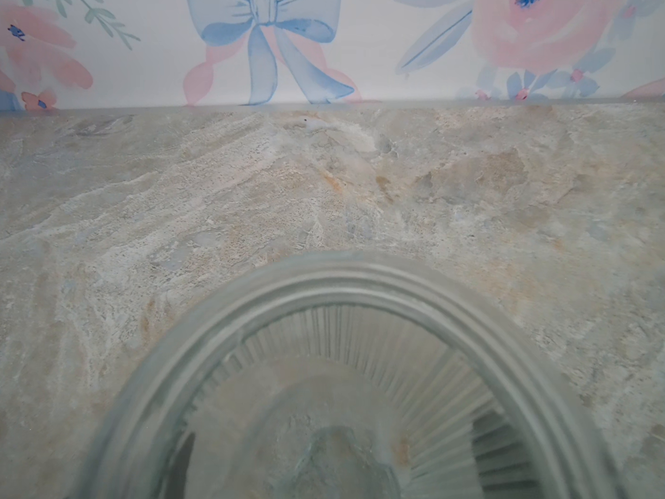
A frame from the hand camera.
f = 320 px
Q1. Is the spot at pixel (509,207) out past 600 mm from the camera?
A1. no

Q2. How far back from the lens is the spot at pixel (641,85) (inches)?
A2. 14.6 in

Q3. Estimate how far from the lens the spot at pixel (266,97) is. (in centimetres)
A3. 36.4 cm

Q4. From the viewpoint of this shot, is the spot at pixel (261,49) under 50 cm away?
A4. yes

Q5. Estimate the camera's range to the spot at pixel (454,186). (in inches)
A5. 10.6 in

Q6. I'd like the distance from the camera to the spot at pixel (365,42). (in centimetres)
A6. 32.9 cm

